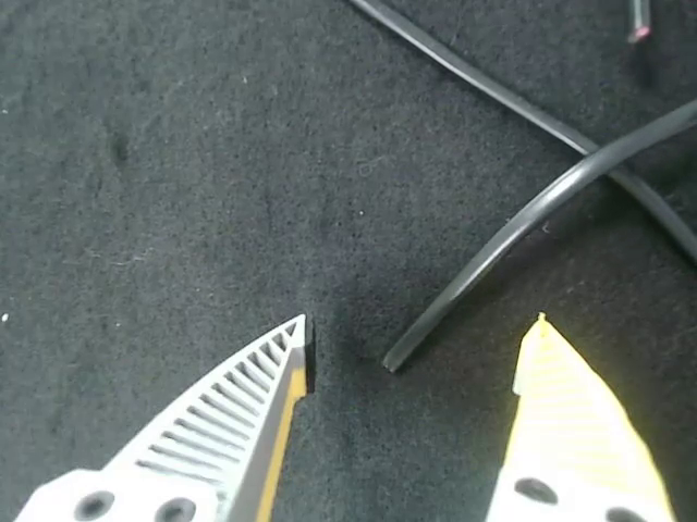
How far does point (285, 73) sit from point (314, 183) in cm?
3.0

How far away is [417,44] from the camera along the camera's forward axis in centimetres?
12.4

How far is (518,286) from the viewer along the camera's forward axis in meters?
0.12

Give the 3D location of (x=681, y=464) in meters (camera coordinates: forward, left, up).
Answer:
(0.115, -0.080, -0.049)

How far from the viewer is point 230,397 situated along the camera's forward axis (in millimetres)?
96

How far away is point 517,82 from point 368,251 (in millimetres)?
55

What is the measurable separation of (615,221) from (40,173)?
0.16 meters

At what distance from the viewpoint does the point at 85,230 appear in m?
0.14

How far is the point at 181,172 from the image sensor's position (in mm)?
138

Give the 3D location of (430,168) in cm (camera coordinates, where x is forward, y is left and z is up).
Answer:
(12.4, -2.3, 2.2)

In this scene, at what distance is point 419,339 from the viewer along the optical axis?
0.12 metres

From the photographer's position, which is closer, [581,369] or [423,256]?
[581,369]

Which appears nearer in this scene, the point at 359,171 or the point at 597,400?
the point at 597,400

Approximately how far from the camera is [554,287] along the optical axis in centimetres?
11.9

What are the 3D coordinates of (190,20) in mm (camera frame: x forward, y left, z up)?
(136, 40, 64)

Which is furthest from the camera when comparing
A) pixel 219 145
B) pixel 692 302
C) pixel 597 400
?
pixel 219 145

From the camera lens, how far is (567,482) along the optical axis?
0.238 feet

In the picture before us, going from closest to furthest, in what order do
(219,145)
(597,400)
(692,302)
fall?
(597,400), (692,302), (219,145)

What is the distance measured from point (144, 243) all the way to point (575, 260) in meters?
0.11

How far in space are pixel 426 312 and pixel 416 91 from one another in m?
0.06

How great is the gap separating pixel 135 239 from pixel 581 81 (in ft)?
0.40

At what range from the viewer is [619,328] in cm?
11.7

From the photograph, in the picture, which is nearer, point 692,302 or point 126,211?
point 692,302
